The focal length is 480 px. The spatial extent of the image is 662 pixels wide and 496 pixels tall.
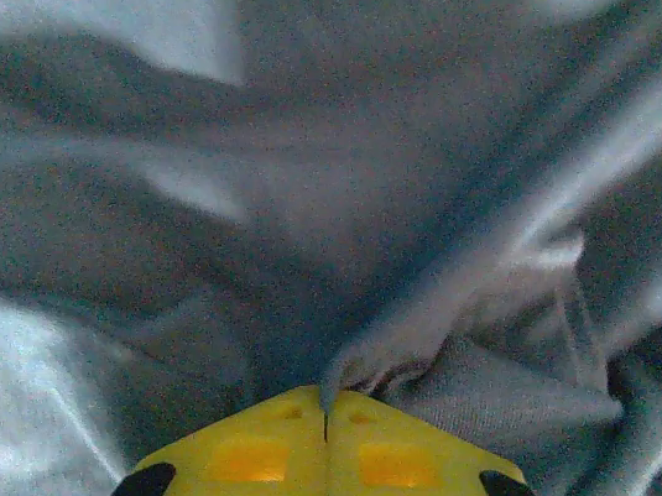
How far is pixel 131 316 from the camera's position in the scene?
10.5 cm

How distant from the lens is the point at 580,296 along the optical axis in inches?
4.39

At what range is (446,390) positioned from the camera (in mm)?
97

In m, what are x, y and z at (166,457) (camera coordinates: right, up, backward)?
(-0.023, -0.029, -0.066)

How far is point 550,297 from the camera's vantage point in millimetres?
109

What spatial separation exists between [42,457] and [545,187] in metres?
0.12

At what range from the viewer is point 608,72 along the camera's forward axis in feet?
0.36

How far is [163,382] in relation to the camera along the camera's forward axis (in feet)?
0.34

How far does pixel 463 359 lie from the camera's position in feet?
0.33

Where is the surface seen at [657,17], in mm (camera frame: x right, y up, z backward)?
(73, 52, -108)

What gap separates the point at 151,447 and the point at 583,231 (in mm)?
108

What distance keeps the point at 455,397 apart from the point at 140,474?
6.0 cm

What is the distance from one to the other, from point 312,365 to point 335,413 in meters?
0.03

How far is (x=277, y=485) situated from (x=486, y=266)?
0.06 meters

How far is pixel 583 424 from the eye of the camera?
3.91 inches

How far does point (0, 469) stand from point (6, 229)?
1.98 inches

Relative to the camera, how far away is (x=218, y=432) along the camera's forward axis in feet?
0.24

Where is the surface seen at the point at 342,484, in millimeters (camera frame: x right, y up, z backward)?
(1, -30, -61)
